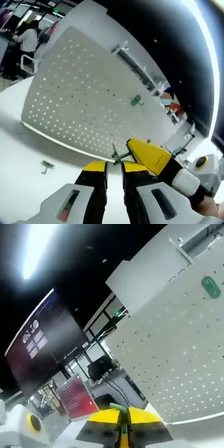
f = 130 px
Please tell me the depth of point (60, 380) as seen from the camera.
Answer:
4.28 meters
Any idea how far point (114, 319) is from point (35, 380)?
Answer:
3.76 meters
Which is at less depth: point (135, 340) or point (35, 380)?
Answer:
Point (135, 340)
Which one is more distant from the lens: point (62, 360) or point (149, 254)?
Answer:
Point (149, 254)
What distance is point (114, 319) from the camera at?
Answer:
4.29 meters
